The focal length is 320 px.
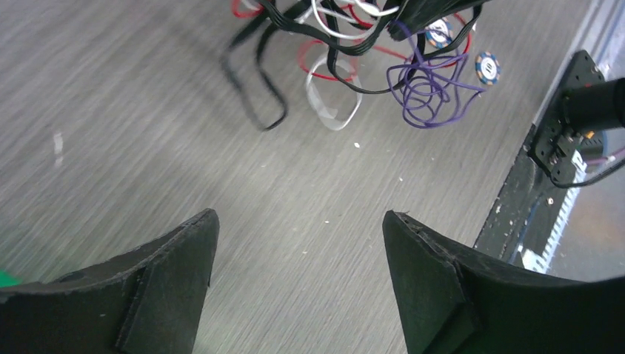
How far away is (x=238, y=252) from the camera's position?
267mm

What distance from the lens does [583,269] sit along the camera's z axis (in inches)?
17.85

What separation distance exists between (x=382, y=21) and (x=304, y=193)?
160 millimetres

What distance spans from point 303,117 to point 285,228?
102 millimetres

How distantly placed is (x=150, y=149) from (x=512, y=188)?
1.349 feet

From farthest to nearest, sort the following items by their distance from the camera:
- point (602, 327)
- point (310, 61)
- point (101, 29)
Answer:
point (310, 61) > point (101, 29) > point (602, 327)

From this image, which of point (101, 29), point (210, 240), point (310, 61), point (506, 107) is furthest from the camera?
point (506, 107)

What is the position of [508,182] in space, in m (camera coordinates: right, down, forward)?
(0.247, 0.007, 0.401)

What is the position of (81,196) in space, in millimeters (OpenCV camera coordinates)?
(-164, 14, 225)

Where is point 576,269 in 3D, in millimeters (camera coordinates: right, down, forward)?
(373, 130, 447)

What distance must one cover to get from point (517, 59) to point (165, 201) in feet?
1.502

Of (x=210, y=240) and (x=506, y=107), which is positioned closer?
(x=210, y=240)

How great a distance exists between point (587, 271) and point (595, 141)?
19.2cm

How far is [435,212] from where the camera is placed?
35.2cm

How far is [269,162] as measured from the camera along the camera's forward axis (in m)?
0.281

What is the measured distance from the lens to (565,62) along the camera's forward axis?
461 millimetres

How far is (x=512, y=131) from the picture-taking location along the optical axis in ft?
1.344

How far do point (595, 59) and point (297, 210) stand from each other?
0.538m

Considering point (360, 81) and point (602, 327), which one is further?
point (360, 81)

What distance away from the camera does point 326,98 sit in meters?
0.306

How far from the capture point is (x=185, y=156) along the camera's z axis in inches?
9.99

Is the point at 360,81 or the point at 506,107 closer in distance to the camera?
the point at 360,81

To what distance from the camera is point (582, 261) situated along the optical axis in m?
0.453
